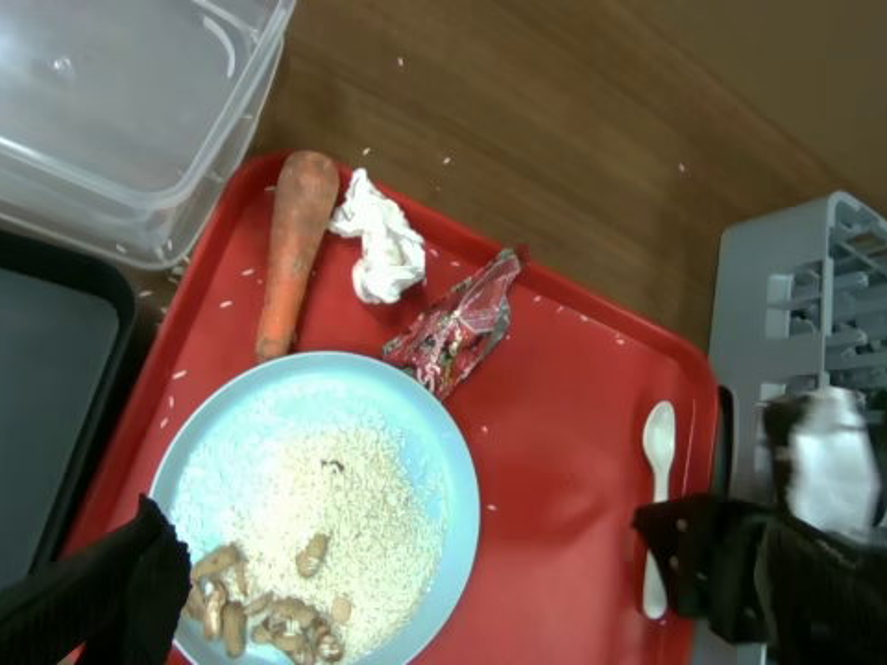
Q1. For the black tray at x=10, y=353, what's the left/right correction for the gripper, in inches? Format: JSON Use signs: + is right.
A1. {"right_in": -9.0}

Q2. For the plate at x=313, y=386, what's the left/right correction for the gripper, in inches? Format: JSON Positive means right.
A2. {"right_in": -3.7}

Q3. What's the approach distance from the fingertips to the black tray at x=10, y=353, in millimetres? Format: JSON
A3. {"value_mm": 187}

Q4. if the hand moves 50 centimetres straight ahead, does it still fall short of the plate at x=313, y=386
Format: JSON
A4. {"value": false}

